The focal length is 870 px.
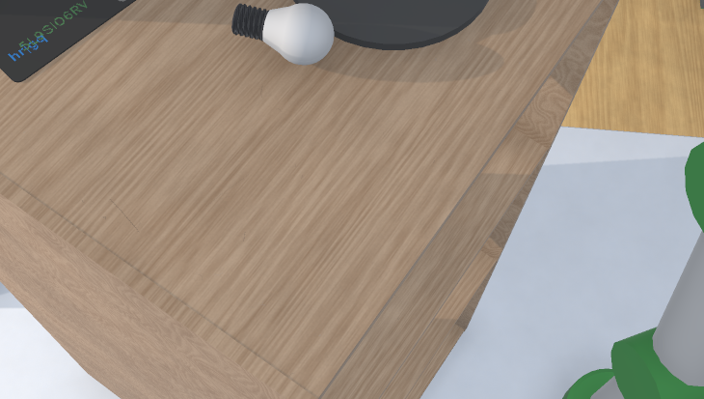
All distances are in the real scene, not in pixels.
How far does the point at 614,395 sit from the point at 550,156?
30.4 centimetres

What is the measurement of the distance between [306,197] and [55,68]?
108 mm

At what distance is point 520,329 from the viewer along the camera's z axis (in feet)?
2.752

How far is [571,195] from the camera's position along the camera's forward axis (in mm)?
903

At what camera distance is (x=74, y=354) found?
708mm

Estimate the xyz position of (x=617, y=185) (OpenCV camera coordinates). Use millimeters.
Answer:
(277, -14, 910)

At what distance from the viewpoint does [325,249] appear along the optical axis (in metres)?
0.294

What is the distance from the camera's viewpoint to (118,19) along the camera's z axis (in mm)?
333

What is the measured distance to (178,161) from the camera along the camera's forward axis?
30.7cm

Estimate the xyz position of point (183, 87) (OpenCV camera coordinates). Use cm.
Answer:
(-6.2, -4.1, 32.0)

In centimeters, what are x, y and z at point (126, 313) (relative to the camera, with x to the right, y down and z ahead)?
(-8.8, 4.4, 33.9)

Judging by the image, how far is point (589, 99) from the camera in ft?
6.167

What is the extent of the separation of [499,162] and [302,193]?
23.3 cm

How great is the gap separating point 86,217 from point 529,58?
0.172 meters

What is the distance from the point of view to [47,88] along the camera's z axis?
0.319 meters

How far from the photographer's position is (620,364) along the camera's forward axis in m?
0.638
